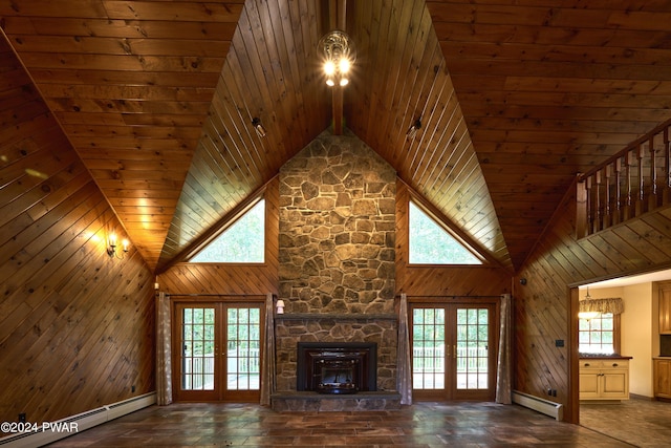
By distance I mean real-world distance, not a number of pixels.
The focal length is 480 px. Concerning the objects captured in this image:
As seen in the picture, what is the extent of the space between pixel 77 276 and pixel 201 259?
8.61ft

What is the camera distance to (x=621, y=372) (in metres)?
7.88

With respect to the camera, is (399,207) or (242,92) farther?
(399,207)

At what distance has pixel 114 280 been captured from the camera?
671cm

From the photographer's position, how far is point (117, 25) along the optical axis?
12.8 ft

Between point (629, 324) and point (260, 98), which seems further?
point (629, 324)

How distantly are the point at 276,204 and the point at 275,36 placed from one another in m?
3.87

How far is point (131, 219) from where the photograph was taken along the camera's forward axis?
660 centimetres

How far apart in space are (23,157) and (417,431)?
17.5 ft

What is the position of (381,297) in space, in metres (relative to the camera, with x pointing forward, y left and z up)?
(8.04, -0.76, -1.22)

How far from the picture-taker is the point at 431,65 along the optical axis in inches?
192

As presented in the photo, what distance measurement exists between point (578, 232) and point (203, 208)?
16.7ft

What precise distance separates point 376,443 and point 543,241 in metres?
3.77

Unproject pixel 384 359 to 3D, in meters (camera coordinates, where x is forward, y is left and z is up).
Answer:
(7.90, -0.80, -2.21)

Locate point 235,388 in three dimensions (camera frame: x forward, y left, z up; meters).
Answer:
(8.12, 1.68, -2.77)

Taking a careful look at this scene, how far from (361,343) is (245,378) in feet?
6.75

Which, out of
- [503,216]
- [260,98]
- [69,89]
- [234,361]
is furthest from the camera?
[234,361]

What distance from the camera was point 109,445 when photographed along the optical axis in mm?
5367

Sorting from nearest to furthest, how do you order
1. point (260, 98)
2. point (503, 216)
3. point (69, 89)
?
point (69, 89) → point (260, 98) → point (503, 216)

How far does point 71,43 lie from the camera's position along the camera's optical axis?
399 cm

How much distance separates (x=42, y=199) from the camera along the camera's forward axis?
5008 millimetres

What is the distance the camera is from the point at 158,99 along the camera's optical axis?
4578 mm

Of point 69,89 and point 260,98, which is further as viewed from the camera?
point 260,98
